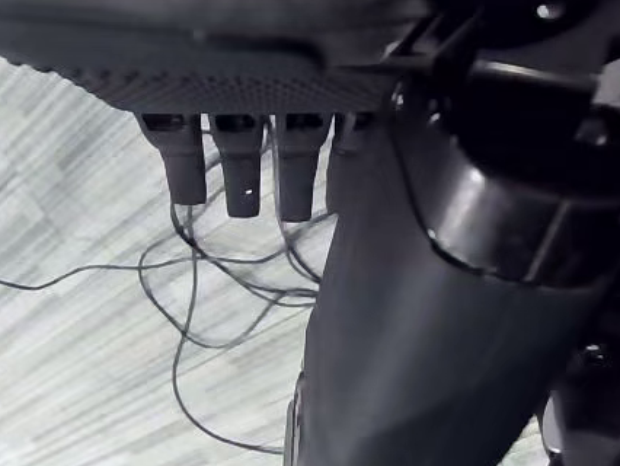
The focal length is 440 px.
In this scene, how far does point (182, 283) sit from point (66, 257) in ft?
0.861

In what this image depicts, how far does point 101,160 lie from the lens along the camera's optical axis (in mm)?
809

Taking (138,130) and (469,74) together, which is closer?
(469,74)

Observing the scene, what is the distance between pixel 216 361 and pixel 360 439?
82.0 centimetres

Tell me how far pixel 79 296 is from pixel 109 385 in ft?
0.668

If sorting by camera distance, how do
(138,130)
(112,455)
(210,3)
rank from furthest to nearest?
(112,455)
(138,130)
(210,3)

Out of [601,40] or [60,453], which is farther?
[60,453]

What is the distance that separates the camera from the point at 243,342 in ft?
2.687

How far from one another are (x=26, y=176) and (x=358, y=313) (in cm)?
98.3

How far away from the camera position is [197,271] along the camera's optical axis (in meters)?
0.809

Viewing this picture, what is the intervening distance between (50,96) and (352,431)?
0.916 m

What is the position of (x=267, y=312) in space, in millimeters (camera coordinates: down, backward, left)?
(144, -789, 78)

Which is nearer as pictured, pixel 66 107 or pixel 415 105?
pixel 415 105

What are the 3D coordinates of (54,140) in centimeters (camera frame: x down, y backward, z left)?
(-17.0, -82.9, 47.5)

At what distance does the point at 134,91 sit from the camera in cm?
6.7

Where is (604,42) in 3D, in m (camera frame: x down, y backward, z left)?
(-0.021, -0.050, -0.032)

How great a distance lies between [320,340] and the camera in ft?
0.256

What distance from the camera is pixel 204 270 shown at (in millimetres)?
804

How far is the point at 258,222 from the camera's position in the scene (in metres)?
0.749

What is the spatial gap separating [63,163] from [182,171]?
81.5 cm

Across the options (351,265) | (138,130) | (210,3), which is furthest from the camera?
(138,130)

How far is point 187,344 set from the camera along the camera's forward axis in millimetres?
856

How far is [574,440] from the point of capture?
9.9 centimetres
